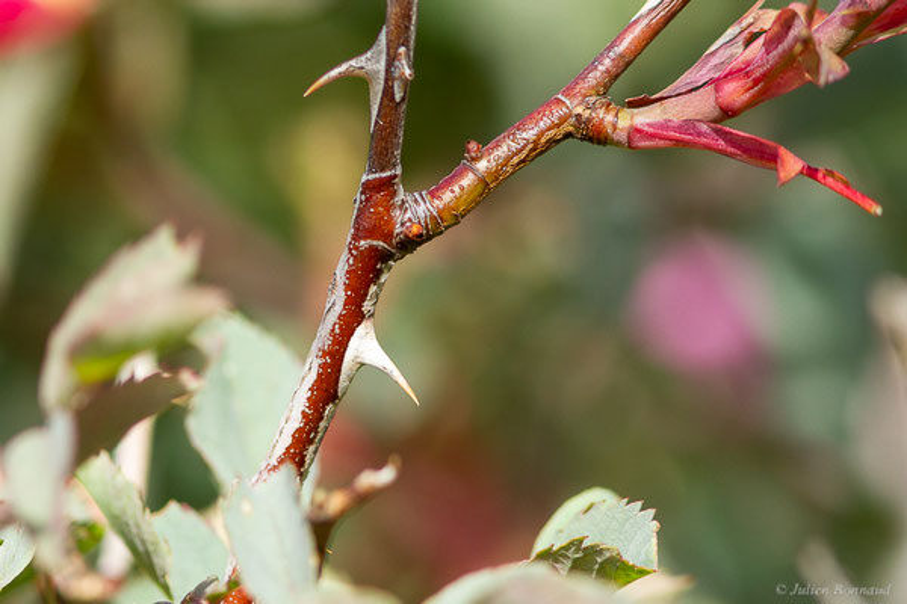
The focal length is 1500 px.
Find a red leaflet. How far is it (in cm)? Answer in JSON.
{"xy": [742, 153], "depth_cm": 11.8}
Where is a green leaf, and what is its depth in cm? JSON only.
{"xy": [126, 314], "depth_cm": 11.1}
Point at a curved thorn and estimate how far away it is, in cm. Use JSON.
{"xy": [360, 70], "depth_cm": 12.0}
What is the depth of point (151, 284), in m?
0.114
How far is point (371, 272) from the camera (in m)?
0.122
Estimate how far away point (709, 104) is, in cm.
12.0
